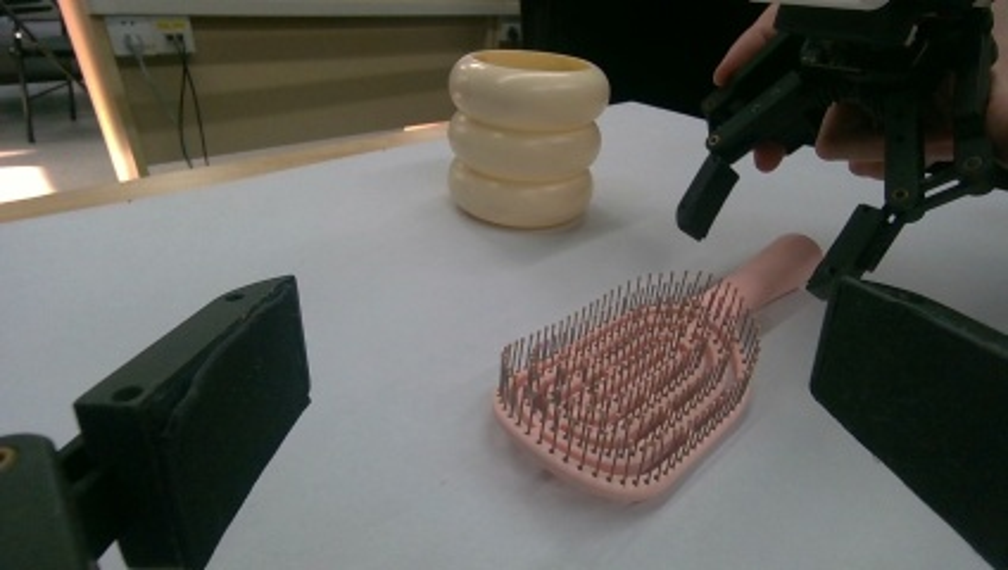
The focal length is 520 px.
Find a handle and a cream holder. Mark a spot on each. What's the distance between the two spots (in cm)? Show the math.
Handle: pixel (776, 271), depth ~ 26.9 cm
Cream holder: pixel (531, 96), depth ~ 29.7 cm
Gap in the image plane ~ 16.3 cm
Depth gap = 29.7 - 26.9 = 2.8 cm
Distance = sqrt(gap in the image plane**2 + depth gap**2) = sqrt(16.3**2 + 2.8**2) = 16.5 cm
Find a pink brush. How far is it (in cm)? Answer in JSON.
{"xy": [621, 397], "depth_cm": 19.9}
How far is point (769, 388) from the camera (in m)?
0.230
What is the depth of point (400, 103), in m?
1.715
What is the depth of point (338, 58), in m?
1.521
